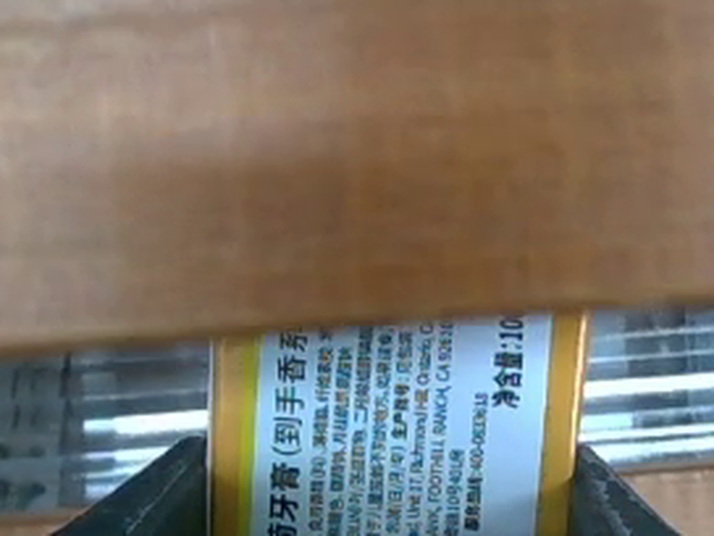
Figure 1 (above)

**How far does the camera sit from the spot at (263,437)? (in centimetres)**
roughly 11.7 cm

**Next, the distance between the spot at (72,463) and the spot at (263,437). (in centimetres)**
roughly 7.9 cm

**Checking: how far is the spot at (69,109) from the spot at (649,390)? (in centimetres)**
roughly 15.2 cm

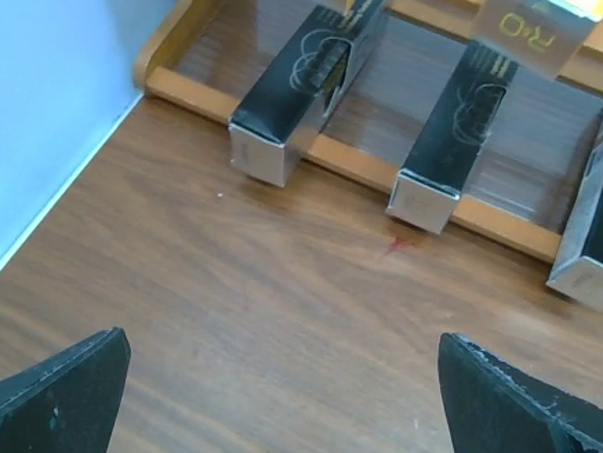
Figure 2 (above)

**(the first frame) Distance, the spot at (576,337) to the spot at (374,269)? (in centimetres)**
roughly 7.5 cm

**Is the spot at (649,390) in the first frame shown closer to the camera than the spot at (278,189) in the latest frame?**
yes

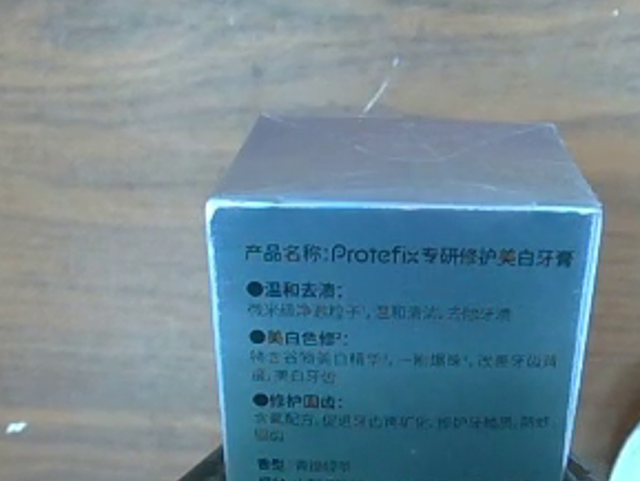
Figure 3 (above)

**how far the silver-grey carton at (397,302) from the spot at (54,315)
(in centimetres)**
roughly 22.1 cm

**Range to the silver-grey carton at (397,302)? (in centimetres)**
roughly 10.1 cm

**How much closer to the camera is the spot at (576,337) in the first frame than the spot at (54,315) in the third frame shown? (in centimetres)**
18.3 cm

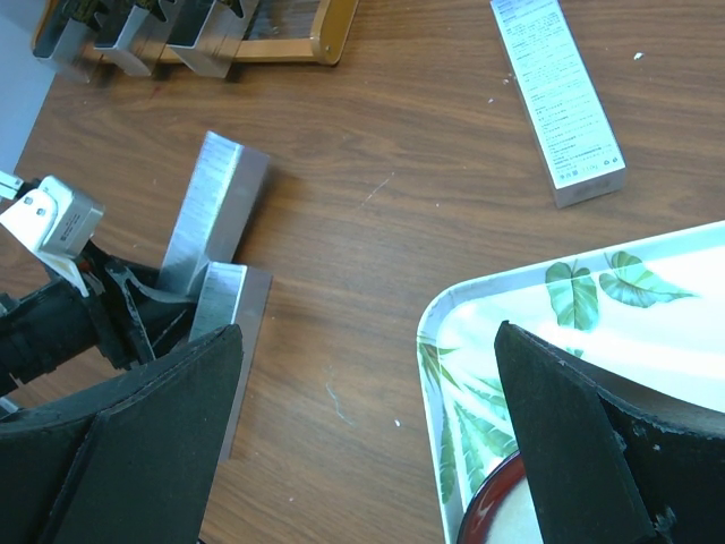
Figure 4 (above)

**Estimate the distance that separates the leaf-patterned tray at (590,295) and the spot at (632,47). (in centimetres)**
roughly 19.3 cm

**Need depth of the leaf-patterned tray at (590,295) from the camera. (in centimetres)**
roughly 30.0 cm

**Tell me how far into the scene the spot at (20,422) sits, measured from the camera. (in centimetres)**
roughly 6.9 cm

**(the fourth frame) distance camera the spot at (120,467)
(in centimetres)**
roughly 7.9 cm

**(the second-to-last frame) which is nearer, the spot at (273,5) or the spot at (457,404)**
the spot at (457,404)

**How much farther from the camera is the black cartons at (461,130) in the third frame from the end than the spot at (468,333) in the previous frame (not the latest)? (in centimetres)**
25.5 cm

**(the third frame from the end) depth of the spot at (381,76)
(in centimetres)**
roughly 45.7 cm

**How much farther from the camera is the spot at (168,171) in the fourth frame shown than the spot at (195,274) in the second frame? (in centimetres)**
12.6 cm

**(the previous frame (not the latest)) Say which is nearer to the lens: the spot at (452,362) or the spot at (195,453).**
the spot at (452,362)

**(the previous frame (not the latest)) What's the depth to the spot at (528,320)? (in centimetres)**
roughly 10.1 cm

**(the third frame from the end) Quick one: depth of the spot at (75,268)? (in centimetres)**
roughly 37.3 cm

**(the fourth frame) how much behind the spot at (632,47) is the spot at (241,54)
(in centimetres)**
roughly 13.0 cm

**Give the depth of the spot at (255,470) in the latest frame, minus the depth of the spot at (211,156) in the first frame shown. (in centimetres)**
33.1 cm

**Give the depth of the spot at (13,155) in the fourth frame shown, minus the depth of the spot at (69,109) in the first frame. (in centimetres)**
59.0 cm

